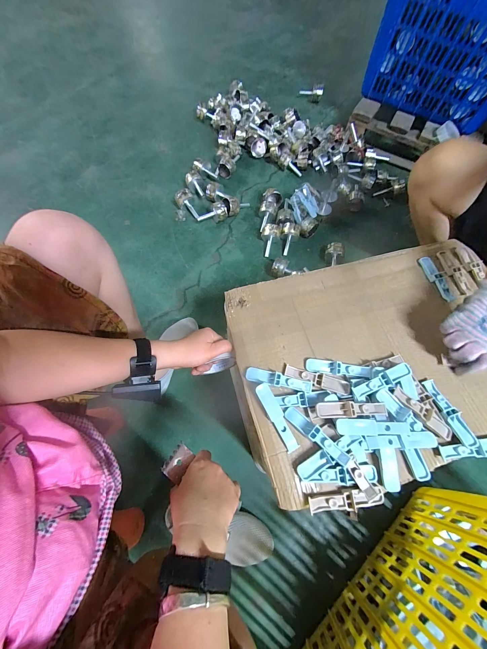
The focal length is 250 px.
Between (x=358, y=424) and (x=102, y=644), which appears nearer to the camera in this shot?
(x=102, y=644)

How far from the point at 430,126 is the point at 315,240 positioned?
0.666m

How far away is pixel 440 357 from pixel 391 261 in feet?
0.656

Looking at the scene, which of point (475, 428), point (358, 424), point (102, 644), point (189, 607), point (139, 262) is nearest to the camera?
point (189, 607)

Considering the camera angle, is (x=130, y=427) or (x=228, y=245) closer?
(x=130, y=427)

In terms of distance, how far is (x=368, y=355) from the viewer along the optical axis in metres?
0.417

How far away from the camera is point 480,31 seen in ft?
2.487

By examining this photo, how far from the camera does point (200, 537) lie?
0.239 meters

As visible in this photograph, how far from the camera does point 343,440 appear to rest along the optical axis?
0.341 meters

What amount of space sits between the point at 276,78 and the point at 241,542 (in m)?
1.877

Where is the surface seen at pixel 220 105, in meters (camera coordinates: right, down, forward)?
(-0.096, -0.918, 1.043)

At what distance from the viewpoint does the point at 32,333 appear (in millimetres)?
315

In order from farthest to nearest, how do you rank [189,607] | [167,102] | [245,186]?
[167,102] > [245,186] > [189,607]

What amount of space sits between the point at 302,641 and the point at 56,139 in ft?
6.018

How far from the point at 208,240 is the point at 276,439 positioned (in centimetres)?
72.2

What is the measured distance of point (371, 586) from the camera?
1.590 feet

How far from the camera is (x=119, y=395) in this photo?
37.9 centimetres

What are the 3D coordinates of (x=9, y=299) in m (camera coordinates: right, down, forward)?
(-0.294, -0.032, 0.314)

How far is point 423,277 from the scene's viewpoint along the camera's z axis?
1.578ft

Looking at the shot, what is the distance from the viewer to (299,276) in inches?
18.59

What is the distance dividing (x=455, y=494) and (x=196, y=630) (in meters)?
0.586

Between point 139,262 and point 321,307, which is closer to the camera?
point 321,307

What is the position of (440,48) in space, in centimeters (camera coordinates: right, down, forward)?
(64.9, -91.0, 82.2)
